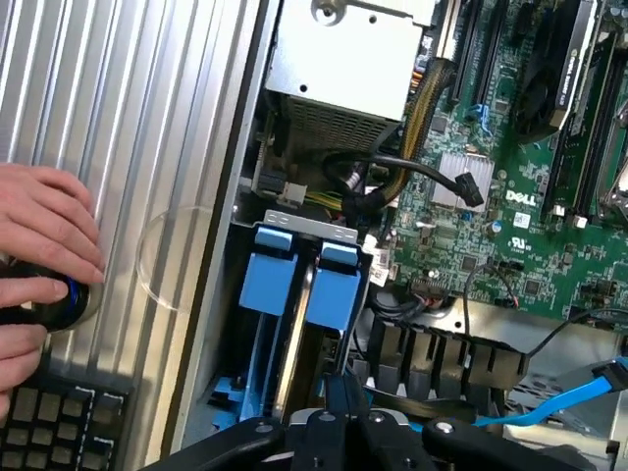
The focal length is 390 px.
(1) Say how much deeper the spot at (x=495, y=377) sits than the disk at (x=332, y=294). Answer in mm. Leave out the unit.
Solution: 69
(2) Can you tell me whether the spot at (x=23, y=345) or the spot at (x=251, y=243) is closer to the camera?
Solution: spot at (x=251, y=243)
(3) Seen from the camera, which is farther off, the spot at (x=85, y=58) or the spot at (x=317, y=54)?
Solution: spot at (x=85, y=58)
(4) Camera-to-keyboard at (x=58, y=422) range in mm? Leave out the unit.
Solution: 310
